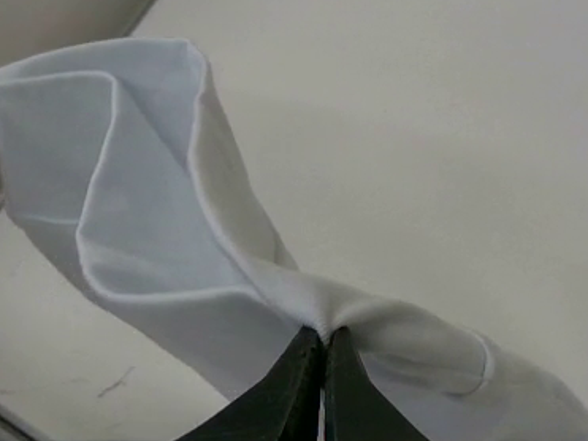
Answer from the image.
1. Now determine: the surface at x=70, y=7 or the surface at x=21, y=321, which is farther from the camera?
The surface at x=70, y=7
2. Which lies at the greater depth: the surface at x=327, y=23 or the surface at x=15, y=205?
The surface at x=327, y=23
3. Hey, which is nearer the camera, the surface at x=59, y=211 or the surface at x=387, y=249?
The surface at x=59, y=211
4. Where along the depth axis is the surface at x=563, y=211, counting from the camera, in m?
0.500 m
